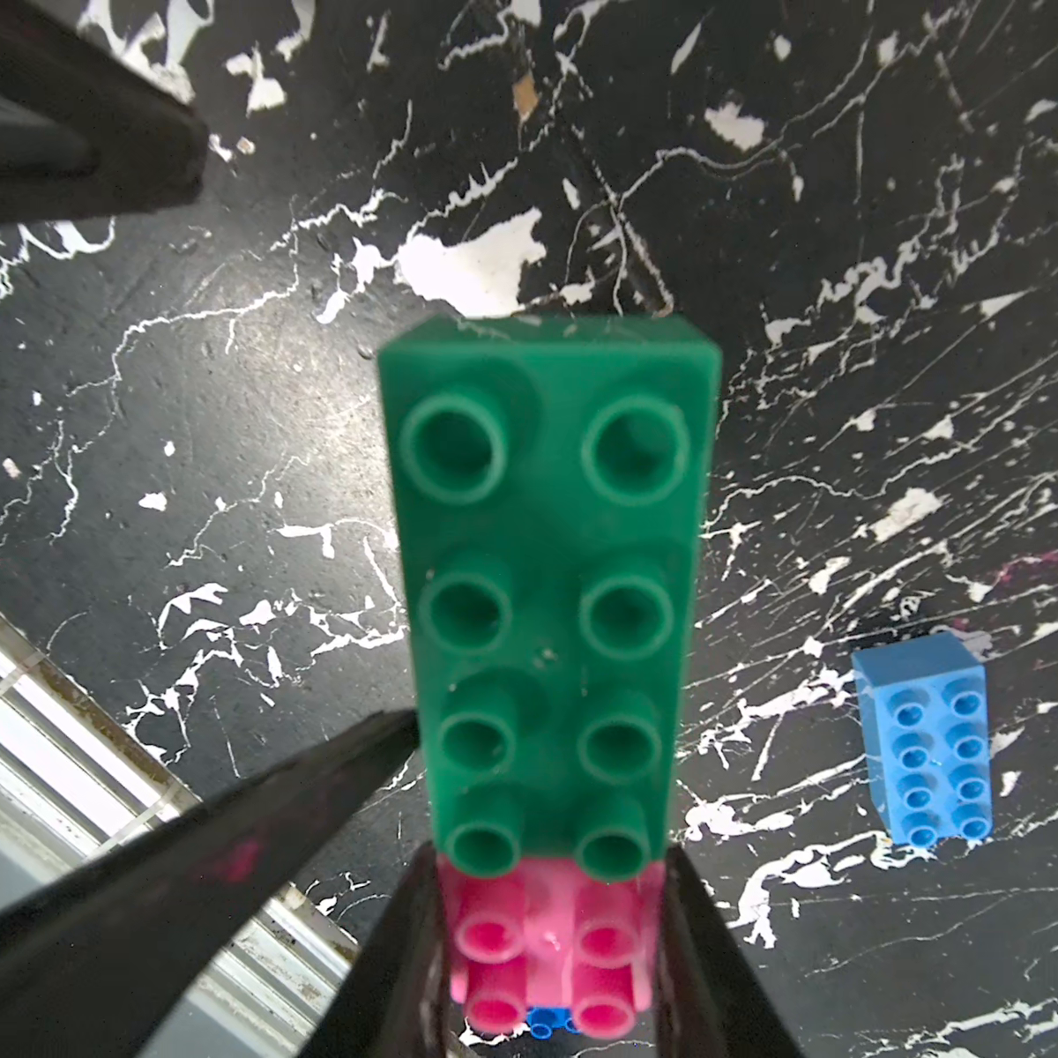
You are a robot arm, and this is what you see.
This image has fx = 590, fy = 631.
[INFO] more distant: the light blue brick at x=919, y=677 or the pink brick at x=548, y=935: light blue brick
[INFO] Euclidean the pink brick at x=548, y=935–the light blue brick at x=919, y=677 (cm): 14.9
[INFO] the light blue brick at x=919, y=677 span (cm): 6.8
